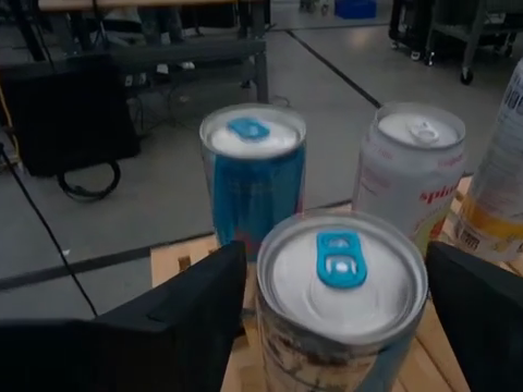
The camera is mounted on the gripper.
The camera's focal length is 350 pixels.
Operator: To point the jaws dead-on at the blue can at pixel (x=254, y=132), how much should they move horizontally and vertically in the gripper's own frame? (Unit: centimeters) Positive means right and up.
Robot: (-3.7, 2.8)
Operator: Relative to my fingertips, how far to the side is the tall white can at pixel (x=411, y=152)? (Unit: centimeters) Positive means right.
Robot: 4.5
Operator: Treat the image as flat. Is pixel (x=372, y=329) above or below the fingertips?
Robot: below
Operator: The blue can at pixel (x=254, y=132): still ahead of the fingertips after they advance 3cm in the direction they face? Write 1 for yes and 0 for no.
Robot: 1
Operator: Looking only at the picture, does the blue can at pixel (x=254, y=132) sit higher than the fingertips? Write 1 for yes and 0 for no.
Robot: 1
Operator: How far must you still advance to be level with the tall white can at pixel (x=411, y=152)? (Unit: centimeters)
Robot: 9.4
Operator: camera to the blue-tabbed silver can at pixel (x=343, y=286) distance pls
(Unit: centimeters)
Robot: 9.9
